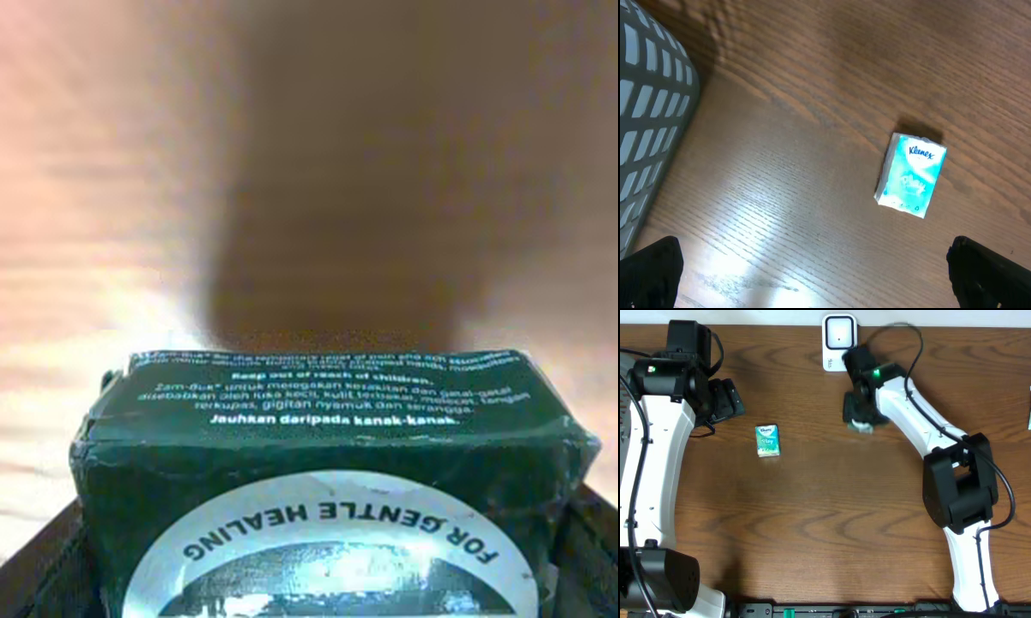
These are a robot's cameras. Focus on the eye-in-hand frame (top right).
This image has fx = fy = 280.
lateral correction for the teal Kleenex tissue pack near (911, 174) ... right
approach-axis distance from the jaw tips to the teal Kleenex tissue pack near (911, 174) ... 16.6 centimetres
